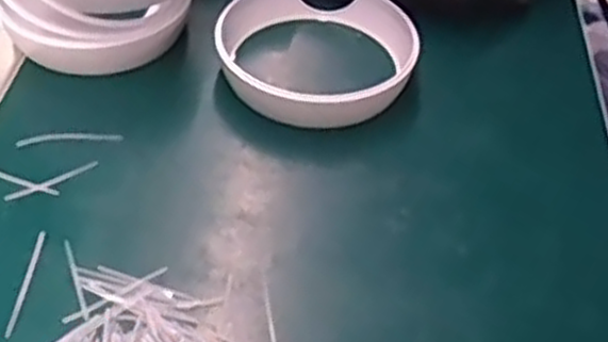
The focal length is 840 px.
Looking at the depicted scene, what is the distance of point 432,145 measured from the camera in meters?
0.47

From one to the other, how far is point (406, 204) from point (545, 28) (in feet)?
0.60

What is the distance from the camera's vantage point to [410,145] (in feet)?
1.53

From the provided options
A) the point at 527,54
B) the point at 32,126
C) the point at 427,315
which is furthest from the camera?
the point at 527,54

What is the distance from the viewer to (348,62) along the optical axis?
1.751 ft

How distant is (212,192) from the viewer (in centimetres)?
43.2

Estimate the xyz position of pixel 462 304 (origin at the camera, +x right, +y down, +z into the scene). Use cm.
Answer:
(7.3, 6.2, 39.3)

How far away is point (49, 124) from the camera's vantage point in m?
0.46

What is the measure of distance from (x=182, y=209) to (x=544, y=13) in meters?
0.28

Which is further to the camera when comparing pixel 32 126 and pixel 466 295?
pixel 32 126

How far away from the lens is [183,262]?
397 mm

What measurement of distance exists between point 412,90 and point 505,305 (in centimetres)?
14.5

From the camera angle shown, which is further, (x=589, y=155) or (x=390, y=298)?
(x=589, y=155)

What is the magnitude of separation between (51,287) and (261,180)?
0.393ft

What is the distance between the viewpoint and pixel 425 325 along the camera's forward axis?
0.38 meters

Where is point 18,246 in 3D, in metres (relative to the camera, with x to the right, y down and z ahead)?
(-0.136, 0.036, 0.398)

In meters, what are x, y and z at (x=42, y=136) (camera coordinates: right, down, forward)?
(-0.143, -0.019, 0.454)

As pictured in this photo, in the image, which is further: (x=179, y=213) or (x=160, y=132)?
(x=160, y=132)

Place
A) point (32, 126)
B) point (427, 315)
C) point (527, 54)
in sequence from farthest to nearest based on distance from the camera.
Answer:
point (527, 54) → point (32, 126) → point (427, 315)

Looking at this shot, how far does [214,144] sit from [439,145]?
0.410 ft

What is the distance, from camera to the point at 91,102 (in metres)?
0.48

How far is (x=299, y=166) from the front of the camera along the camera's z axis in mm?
452

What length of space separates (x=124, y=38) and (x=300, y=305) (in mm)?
198
